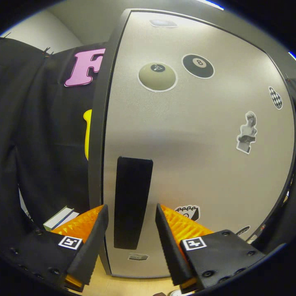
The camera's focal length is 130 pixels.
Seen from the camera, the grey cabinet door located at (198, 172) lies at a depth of 14.7 centimeters.
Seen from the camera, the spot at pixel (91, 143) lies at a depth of 13.7 centimeters.
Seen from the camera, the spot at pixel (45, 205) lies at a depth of 56.9 centimeters.
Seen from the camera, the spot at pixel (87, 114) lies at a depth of 57.7 centimeters.
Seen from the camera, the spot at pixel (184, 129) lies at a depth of 14.1 centimeters.
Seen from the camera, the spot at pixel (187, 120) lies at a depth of 14.0 centimeters.
